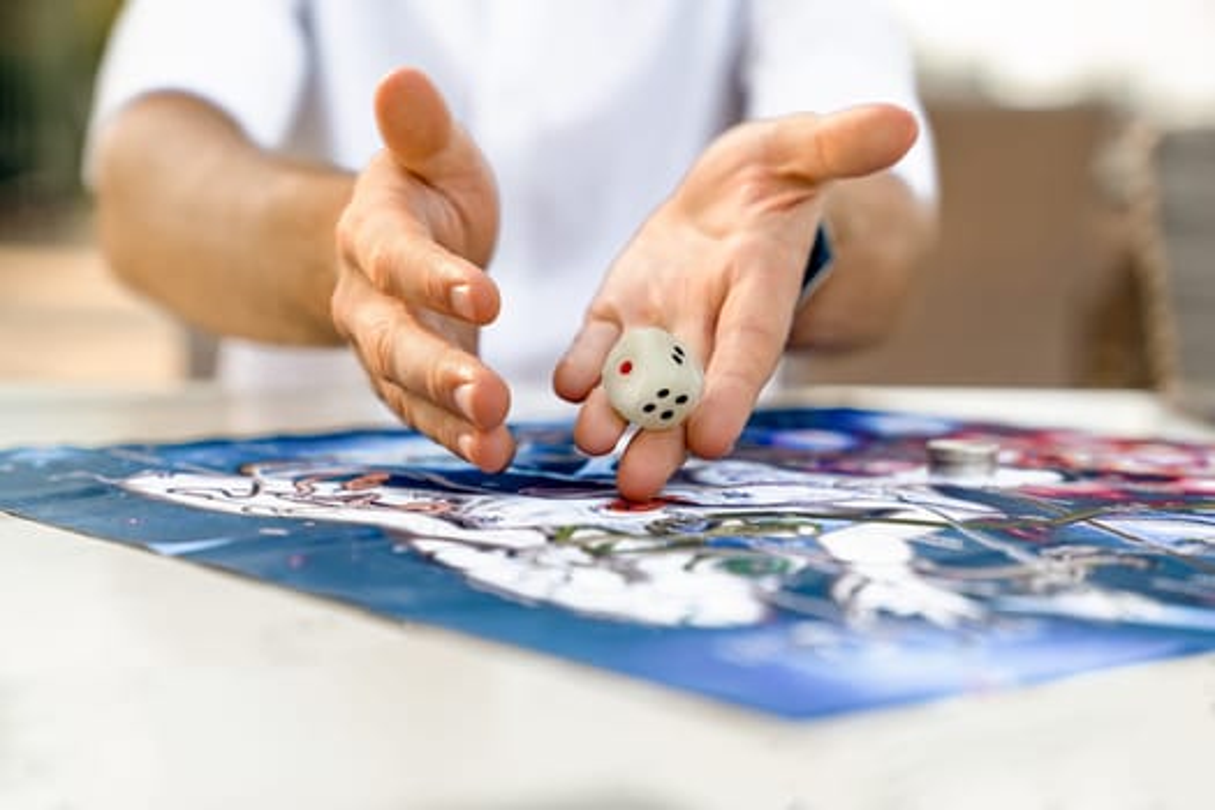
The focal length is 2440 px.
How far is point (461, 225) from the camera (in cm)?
52.5
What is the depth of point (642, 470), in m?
0.450
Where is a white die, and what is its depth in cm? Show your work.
Pixel: (651, 378)
Edge pixels: (621, 336), (681, 420)
Apparent size = sqrt((681 - 621)^2 + (420 - 336)^2) = 103 px
Real size ≈ 1.9 cm
Depth = focal length * real size / apparent size = 2440 * 1.9 / 103 = 45.0 cm
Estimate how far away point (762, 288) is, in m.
0.513
